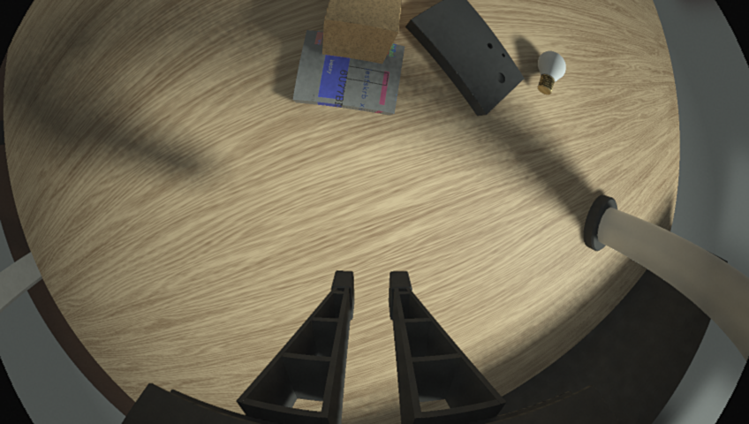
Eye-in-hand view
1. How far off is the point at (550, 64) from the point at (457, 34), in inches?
4.4 inches
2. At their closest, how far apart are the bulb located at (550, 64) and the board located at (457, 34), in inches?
0.9 inches
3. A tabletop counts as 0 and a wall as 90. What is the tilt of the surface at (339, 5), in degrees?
13 deg
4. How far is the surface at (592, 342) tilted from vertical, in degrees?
0 deg
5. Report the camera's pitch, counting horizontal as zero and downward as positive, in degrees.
71 deg
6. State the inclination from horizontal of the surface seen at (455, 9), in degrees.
0 deg
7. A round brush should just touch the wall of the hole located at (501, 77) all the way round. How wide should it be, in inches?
0.4 inches
